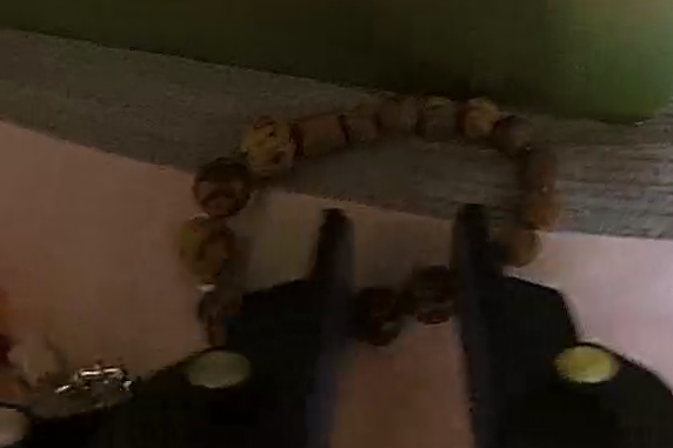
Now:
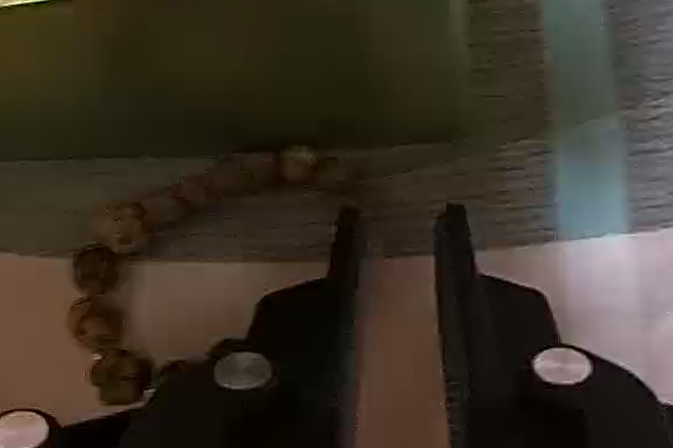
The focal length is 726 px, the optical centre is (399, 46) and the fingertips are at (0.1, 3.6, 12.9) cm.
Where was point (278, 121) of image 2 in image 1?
[456, 66]
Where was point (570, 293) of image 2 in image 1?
out of view
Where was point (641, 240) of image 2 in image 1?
out of view
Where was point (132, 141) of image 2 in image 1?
[277, 54]
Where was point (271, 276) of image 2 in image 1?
[431, 229]
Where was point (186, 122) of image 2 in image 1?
[350, 44]
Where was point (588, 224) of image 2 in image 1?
out of view
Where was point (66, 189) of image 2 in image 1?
[194, 93]
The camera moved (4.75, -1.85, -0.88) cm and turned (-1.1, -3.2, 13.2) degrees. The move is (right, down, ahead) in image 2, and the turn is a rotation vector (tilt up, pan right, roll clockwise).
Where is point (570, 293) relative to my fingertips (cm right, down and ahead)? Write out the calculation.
Match in image 1: out of view, so can't triangulate
Depth: about 13.6 cm
Right of the camera: about 3.4 cm
Down from the camera: about 4.9 cm
From the fingertips = (right, down, depth) - fingertips = (3.4, 4.9, 13.6) - (0.1, 3.6, 12.9) = (3.3, 1.3, 0.7) cm
If I closed now, would that point be between the fingertips? maybe
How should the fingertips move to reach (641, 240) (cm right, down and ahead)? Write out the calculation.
Match in image 1: out of view, so can't triangulate
Depth: about 13.9 cm
Right of the camera: about 5.0 cm
Down from the camera: about 4.0 cm
From the fingertips = (right, down, depth) - fingertips = (5.0, 4.0, 13.9) - (0.1, 3.6, 12.9) = (4.9, 0.4, 1.0) cm
If I closed now, would that point be between the fingertips? maybe
